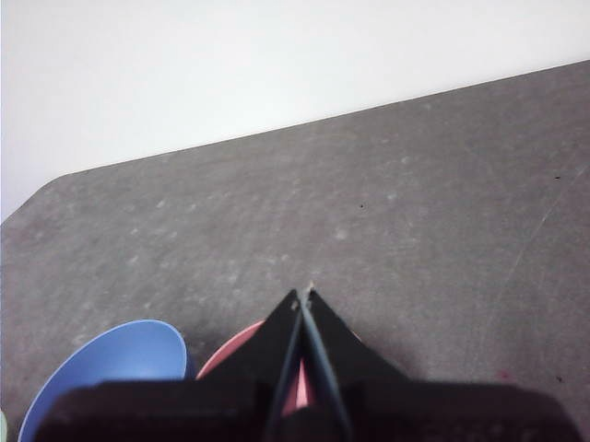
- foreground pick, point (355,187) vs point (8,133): Point (355,187)
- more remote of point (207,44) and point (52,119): Point (52,119)
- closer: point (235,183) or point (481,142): Point (481,142)
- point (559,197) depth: 45 centimeters
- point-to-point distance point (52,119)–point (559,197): 94 centimeters
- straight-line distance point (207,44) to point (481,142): 49 centimeters
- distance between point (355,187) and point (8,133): 82 centimeters
